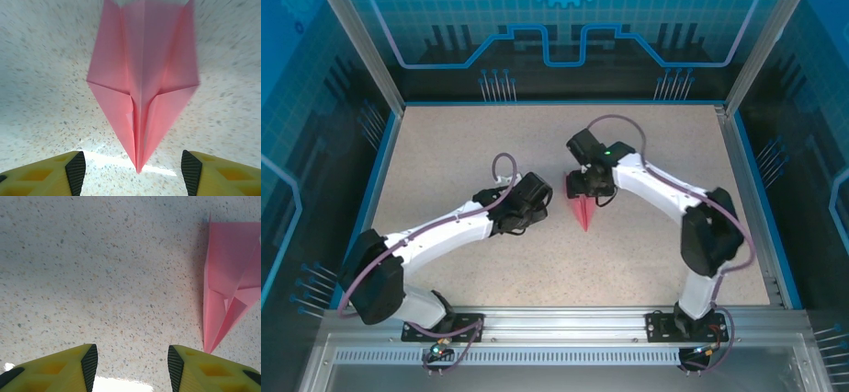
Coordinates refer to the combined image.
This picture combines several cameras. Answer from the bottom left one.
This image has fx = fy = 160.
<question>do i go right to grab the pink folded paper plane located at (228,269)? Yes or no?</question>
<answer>Yes.</answer>
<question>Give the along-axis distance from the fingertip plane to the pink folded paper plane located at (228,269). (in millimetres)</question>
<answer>147</answer>
